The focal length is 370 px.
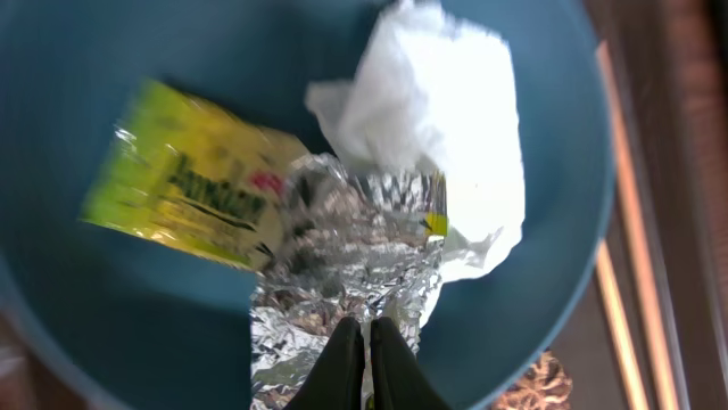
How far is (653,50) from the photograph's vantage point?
18.5cm

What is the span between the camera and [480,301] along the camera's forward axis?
145mm

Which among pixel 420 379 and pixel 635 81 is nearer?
pixel 420 379

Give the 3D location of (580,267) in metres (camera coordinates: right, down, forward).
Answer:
(0.075, 0.022, 0.129)

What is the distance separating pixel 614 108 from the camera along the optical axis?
0.611ft

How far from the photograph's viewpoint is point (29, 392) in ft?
0.461

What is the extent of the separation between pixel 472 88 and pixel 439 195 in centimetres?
4.7

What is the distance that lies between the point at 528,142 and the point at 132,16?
0.161 meters

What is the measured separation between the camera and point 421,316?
0.397 ft

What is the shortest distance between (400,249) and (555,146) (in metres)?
0.081

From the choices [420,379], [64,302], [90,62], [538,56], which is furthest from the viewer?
[538,56]

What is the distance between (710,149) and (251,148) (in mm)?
237

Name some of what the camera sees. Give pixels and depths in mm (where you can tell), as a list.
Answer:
- napkin (443, 125): 141 mm
- wrapper (273, 228)
- dark-blue bowl (68, 68): 119 mm

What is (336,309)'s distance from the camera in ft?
0.363

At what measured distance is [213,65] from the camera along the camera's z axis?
153 mm

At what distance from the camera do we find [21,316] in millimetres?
96

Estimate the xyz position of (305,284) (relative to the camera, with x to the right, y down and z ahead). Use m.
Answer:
(-0.019, 0.024, 0.115)

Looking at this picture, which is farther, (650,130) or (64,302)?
(650,130)
